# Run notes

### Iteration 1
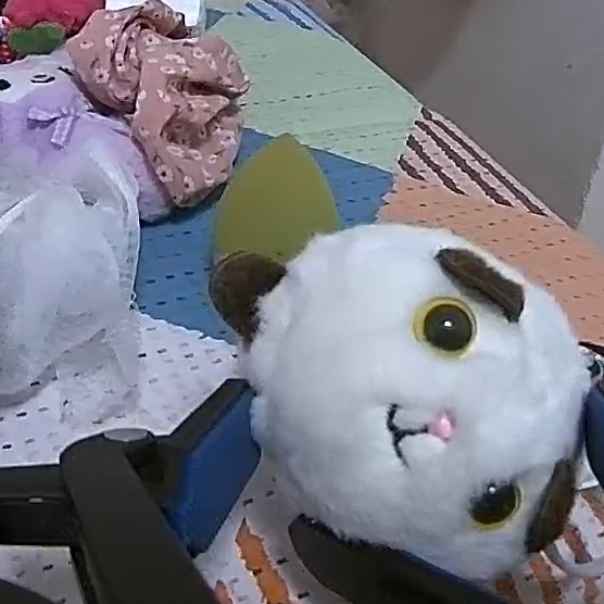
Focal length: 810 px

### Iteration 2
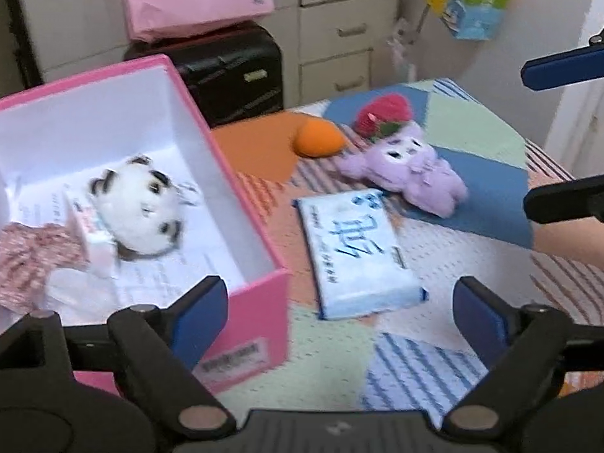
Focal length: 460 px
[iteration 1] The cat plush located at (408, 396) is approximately 6 cm in width.
